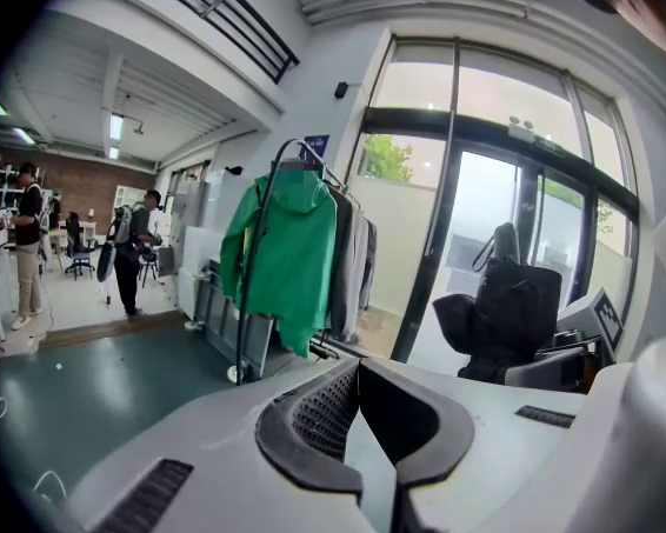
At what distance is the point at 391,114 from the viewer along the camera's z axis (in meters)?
1.528

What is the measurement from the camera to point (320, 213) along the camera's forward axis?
2.337ft

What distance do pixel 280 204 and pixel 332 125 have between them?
4.705 ft

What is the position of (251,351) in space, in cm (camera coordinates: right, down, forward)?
(-66.7, 67.0, 129.5)

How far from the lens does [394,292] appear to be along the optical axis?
5.246 ft

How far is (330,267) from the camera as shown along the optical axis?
737mm

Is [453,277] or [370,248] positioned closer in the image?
[370,248]

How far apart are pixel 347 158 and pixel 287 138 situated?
758 mm

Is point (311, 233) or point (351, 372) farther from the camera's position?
point (311, 233)

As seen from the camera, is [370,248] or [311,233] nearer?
[311,233]

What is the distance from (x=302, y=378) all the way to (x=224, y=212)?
7.393ft

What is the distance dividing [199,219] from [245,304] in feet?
6.447

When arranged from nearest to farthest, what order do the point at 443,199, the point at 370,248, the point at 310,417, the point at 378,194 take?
the point at 310,417
the point at 370,248
the point at 443,199
the point at 378,194

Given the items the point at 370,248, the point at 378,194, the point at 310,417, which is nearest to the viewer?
the point at 310,417

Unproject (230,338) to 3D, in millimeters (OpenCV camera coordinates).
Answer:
(-939, 635, 1442)

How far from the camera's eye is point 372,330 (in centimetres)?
171.0

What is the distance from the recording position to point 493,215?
1.187 metres

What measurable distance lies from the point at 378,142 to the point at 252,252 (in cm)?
182.1

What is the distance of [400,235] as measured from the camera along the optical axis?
5.156ft

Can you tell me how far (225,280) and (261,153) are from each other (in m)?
1.851

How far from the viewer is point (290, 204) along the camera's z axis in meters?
0.687

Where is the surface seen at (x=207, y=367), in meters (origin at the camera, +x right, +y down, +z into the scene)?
(-1.059, 0.820, 1.211)

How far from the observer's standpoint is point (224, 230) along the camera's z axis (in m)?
1.907
